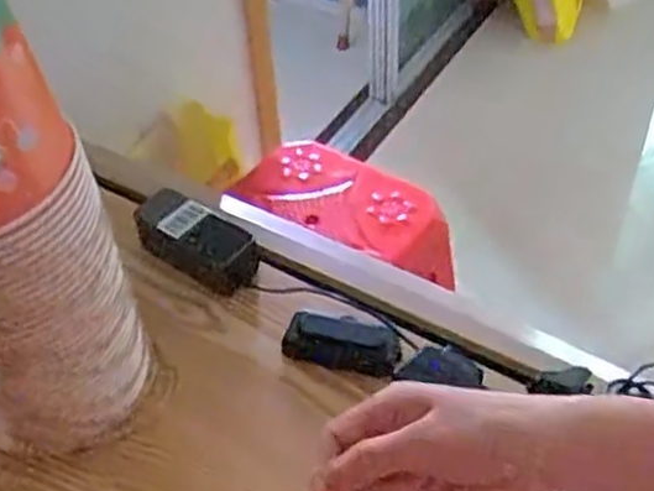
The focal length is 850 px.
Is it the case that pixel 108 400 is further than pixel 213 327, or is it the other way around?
pixel 213 327

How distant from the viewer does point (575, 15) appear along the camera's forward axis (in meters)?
2.610

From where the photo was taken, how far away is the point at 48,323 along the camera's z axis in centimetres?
61.4

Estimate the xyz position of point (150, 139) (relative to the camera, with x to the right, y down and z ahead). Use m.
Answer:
(-0.289, -0.174, 1.389)

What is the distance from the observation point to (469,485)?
0.412 meters

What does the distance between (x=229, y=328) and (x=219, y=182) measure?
512 millimetres

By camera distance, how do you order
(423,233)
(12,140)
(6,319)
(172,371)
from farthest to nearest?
(423,233) → (172,371) → (6,319) → (12,140)

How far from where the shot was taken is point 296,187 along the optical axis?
1220mm

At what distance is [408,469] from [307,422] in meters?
0.337

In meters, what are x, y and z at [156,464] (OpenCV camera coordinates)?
(-0.144, 0.185, 0.718)

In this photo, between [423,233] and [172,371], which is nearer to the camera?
[172,371]

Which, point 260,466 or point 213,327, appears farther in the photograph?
point 213,327

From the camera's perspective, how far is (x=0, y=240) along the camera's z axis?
0.557 metres

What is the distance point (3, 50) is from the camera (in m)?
0.527

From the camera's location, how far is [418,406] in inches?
16.28

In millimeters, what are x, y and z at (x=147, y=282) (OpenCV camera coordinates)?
(-179, 37, 850)

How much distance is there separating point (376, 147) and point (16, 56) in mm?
2131

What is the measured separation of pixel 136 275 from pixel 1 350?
247 millimetres

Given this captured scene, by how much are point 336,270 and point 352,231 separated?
32.7 centimetres

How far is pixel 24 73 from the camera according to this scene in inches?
21.46

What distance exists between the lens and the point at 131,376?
72.7 cm

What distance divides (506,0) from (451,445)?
2.260 m

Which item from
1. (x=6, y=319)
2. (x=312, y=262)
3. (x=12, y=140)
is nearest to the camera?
(x=12, y=140)
